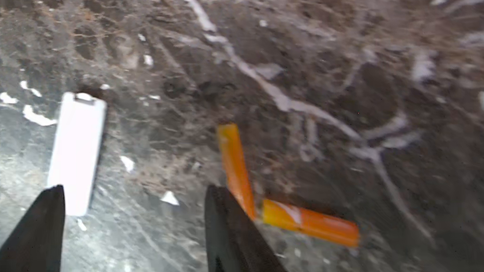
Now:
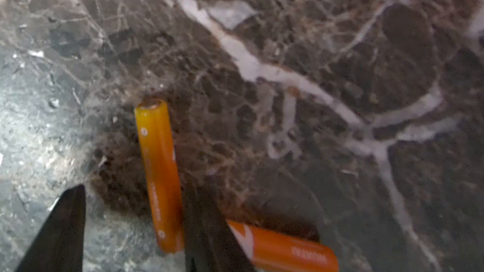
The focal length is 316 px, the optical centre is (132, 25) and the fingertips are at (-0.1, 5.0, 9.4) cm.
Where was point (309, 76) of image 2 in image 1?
[321, 107]
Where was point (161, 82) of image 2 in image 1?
[230, 113]
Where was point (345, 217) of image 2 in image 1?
[359, 202]
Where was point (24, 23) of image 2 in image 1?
[147, 79]
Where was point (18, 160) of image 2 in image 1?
[142, 165]
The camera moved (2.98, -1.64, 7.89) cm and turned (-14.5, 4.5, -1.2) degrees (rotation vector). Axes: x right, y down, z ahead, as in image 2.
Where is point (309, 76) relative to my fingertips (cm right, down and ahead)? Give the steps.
In image 1: (321, 107)
Lens distortion: small, but non-square pixels can throw off triangulation
Estimated depth ≈ 9.9 cm
Right of the camera = (x - centre x) * depth / focal length = (309 - 132) * 9.9 / 316 = 5.5 cm
Down from the camera = (y - centre y) * depth / focal length = (76 - 25) * 9.9 / 316 = 1.6 cm
Offset = (right, down, depth) - fingertips = (5.5, 1.6, 9.9) - (-0.1, 5.0, 9.4) = (5.6, -3.4, 0.5) cm
Is that point where the fingertips would close? no
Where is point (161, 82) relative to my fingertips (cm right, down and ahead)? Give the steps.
In image 1: (230, 113)
Lens distortion: small, but non-square pixels can throw off triangulation
Estimated depth ≈ 10.2 cm
Right of the camera = (x - centre x) * depth / focal length = (161 - 132) * 10.2 / 316 = 0.9 cm
Down from the camera = (y - centre y) * depth / focal length = (82 - 25) * 10.2 / 316 = 1.8 cm
Offset = (right, down, depth) - fingertips = (0.9, 1.8, 10.2) - (-0.1, 5.0, 9.4) = (1.0, -3.2, 0.8) cm
Is that point where the fingertips would close? no
